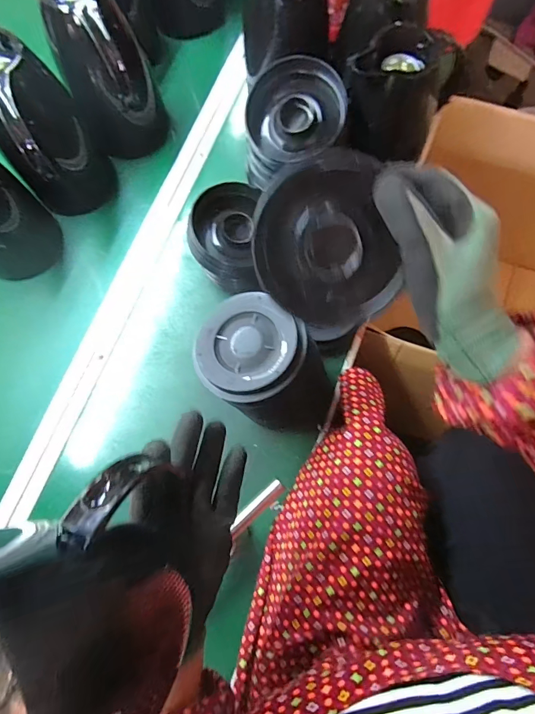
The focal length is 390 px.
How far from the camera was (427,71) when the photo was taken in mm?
471

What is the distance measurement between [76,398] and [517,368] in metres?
0.538

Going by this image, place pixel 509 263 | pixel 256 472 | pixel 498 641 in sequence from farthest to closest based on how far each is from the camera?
1. pixel 509 263
2. pixel 256 472
3. pixel 498 641

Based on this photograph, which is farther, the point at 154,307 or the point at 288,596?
the point at 154,307

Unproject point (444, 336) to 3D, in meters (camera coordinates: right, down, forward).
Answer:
(0.127, -0.014, 0.274)

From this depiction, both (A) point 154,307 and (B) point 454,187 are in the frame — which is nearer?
(B) point 454,187

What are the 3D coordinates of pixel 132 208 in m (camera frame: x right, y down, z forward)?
(-0.219, -0.238, 0.663)

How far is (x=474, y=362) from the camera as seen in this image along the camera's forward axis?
27.0 centimetres

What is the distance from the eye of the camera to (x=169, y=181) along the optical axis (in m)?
0.649

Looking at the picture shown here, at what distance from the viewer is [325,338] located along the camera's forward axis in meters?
0.538

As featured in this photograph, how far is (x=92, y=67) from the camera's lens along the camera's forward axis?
0.570 metres

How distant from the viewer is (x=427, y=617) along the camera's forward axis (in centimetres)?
40.4

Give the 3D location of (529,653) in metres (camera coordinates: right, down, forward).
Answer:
(0.177, 0.200, 0.241)

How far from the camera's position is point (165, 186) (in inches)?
25.42

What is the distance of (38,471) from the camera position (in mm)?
521

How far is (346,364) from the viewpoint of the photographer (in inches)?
22.16

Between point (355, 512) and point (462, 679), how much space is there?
0.161 meters

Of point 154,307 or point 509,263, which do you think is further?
point 509,263

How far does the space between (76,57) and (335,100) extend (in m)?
0.350

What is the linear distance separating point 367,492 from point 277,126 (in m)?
0.450

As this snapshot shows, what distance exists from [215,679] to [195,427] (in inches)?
8.54

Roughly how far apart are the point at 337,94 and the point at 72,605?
561 mm

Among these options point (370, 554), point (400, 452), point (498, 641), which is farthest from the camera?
point (400, 452)
